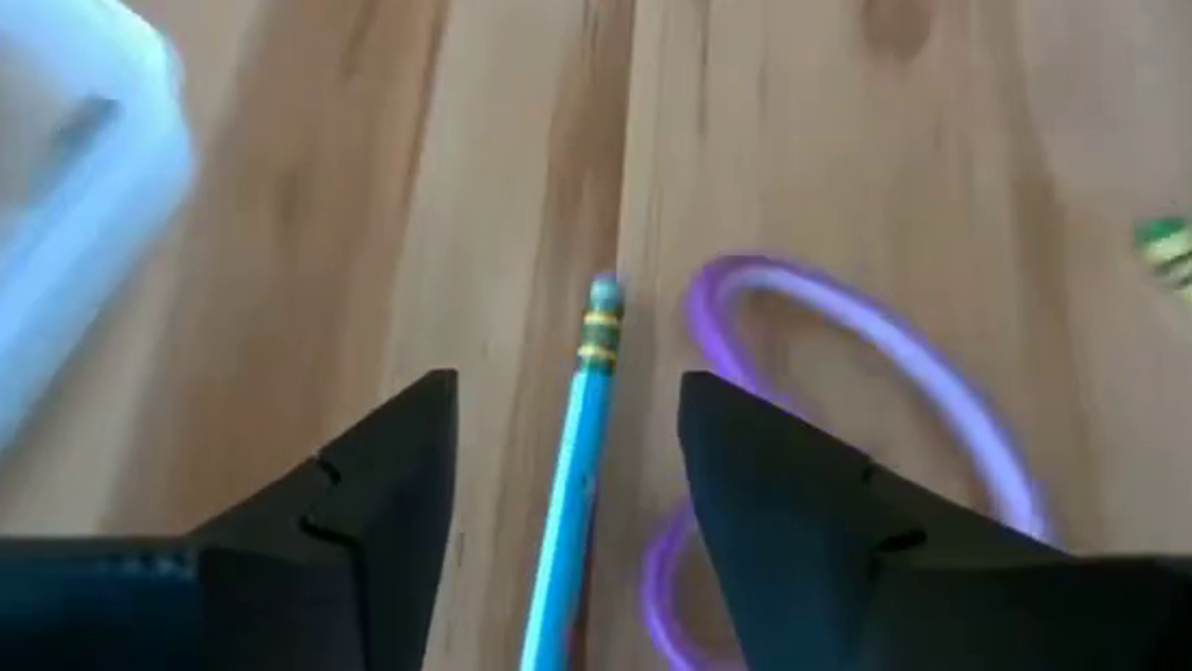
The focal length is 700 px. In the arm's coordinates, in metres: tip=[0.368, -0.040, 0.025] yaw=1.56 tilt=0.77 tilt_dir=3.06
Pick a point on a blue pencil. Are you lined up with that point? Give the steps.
Blue pencil: pixel (576, 433)
Going straight down, the gripper lands at: (565, 438)
Offset right in the picture ≈ 0.002 m
Offset up in the picture ≈ 0.001 m
Picture right, in the arm's axes = (cos(yaw), sin(yaw)) = (cos(1.56), sin(1.56)) = (0.011, 1.000)
Picture up, in the arm's axes = (-sin(yaw), cos(yaw)) = (-1.000, 0.011)
Move = offset right * picture right + offset up * picture up = 0.002 * (0.011, 1.000) + 0.001 * (-1.000, 0.011) = (-0.001, 0.002) m
New position = tip + move = (0.368, -0.040) + (-0.001, 0.002) = (0.367, -0.038) m
Length of the move = sqrt((-0.001)^2 + 0.002^2) = 0.002 m
Lined up (within 0.02 m)? 0.002 < 0.02, so yes
